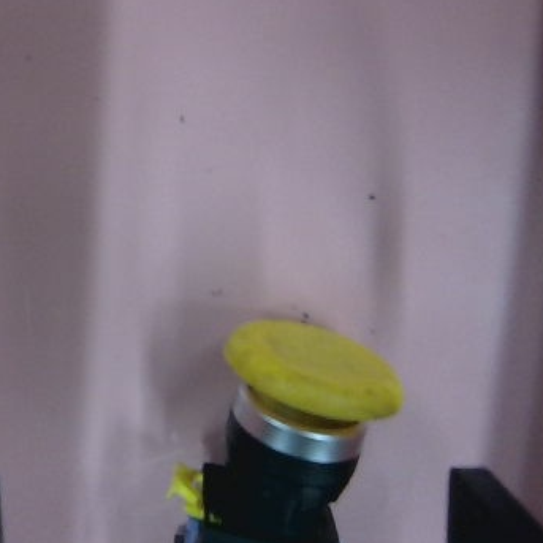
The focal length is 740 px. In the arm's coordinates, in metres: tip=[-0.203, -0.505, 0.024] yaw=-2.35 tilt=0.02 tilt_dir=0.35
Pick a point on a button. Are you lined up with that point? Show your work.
Button: at (298, 459)
Going straight down, the gripper lands at: (218, 480)
Offset right in the picture ≈ 0.016 m
Offset up in the picture ≈ 0.011 m
Picture right, in the arm's axes = (cos(yaw), sin(yaw)) = (cos(-2.35), sin(-2.35)) = (-0.703, -0.711)
Picture up, in the arm's axes = (-sin(yaw), cos(yaw)) = (0.711, -0.703)
Move = offset right × picture right + offset up × picture up = 0.016 × (-0.703, -0.711) + 0.011 × (0.711, -0.703) = (-0.003, -0.019) m
Goal = tip + move = (-0.203, -0.505) + (-0.003, -0.019) = (-0.206, -0.524) m
Distance to move = √((-0.003)² + (-0.019)²) = 0.019 m
Lined up (within 0.02 m)? 0.019 < 0.02, so yes
